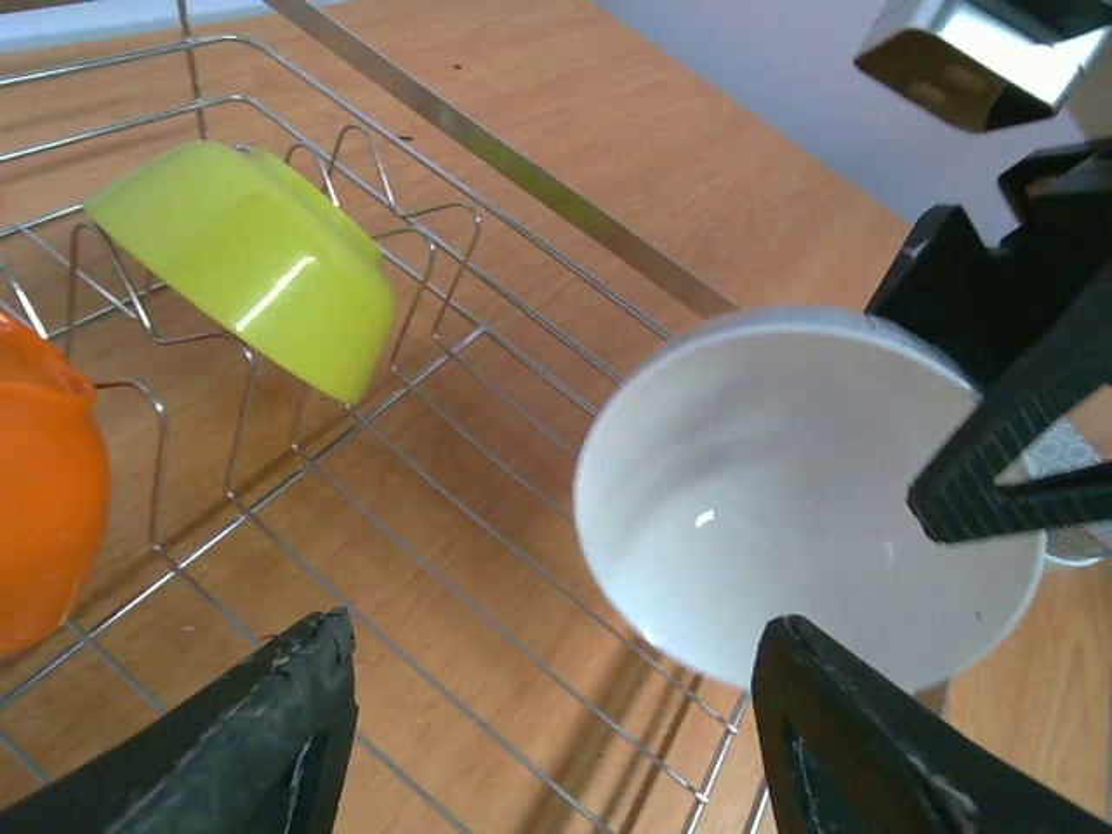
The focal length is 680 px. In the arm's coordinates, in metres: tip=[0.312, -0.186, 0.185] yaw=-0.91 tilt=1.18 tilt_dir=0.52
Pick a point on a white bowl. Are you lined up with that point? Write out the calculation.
White bowl: pixel (782, 504)
Where the gripper would land if lowered vertically: below the image
Error right in the image ~ 0.090 m
Error up in the image ~ 0.076 m
Image right, in the arm's axes = (cos(yaw), sin(yaw)) = (cos(-0.91), sin(-0.91)) = (0.614, -0.790)
Image up, in the arm's axes = (-sin(yaw), cos(yaw)) = (0.790, 0.614)
Move = error right * image right + error up * image up = 0.090 * (0.614, -0.790) + 0.076 * (0.790, 0.614) = (0.115, -0.024) m
Goal = tip + move = (0.312, -0.186) + (0.115, -0.024) = (0.427, -0.210) m
Length of the move = sqrt(0.115**2 + (-0.024)**2) = 0.117 m
Lined up (within 0.02 m)? 0.117 >= 0.02, so no
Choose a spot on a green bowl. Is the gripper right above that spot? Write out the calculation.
Green bowl: pixel (263, 261)
Where the gripper would land if lowered vertically: below the image
Error right in the image ~ -0.076 m
Error up in the image ~ 0.134 m
Image right, in the arm's axes = (cos(yaw), sin(yaw)) = (cos(-0.91), sin(-0.91)) = (0.614, -0.790)
Image up, in the arm's axes = (-sin(yaw), cos(yaw)) = (0.790, 0.614)
Move = error right * image right + error up * image up = -0.076 * (0.614, -0.790) + 0.134 * (0.790, 0.614) = (0.059, 0.142) m
Goal = tip + move = (0.312, -0.186) + (0.059, 0.142) = (0.371, -0.044) m
Length of the move = sqrt(0.059**2 + 0.142**2) = 0.154 m
Lined up (within 0.02 m)? 0.154 >= 0.02, so no
